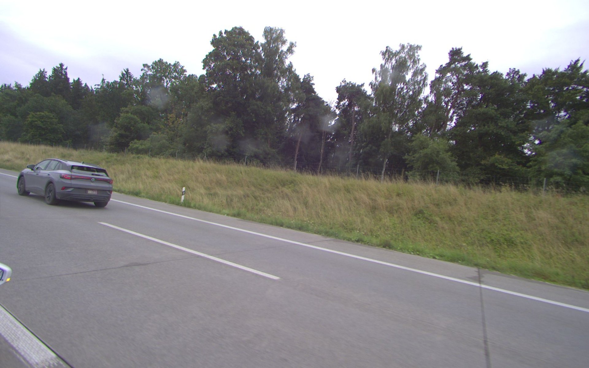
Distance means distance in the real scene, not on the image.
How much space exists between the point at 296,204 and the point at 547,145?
19.5m

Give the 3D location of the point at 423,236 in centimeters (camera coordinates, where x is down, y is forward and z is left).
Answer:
(205, 1469, -620)

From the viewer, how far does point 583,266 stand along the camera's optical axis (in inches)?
453

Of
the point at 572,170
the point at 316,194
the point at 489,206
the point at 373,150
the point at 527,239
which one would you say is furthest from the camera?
the point at 373,150

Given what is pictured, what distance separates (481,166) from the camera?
114 feet

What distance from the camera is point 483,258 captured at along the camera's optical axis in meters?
10.8

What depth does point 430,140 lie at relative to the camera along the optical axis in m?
29.0

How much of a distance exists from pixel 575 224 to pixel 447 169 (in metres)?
13.3

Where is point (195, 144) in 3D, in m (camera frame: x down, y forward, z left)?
(-5.78, 38.41, 12.69)

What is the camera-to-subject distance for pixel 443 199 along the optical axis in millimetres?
16953

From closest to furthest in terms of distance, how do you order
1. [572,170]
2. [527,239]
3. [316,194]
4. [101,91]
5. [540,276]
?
[540,276] < [527,239] < [316,194] < [572,170] < [101,91]

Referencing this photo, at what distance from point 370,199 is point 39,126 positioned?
83542 mm

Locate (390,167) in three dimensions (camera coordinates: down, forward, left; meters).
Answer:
(-3.87, 49.04, -15.33)

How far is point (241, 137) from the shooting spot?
41121 millimetres

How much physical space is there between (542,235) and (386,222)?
262 inches

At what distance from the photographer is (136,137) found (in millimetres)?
50916

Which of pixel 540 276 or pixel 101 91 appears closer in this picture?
pixel 540 276

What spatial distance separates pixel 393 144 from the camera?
45.7 metres

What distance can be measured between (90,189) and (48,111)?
8829 cm

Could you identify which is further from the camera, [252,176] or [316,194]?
[252,176]

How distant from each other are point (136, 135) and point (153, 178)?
1083 inches

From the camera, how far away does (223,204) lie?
2106 centimetres

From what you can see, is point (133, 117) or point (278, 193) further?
point (133, 117)
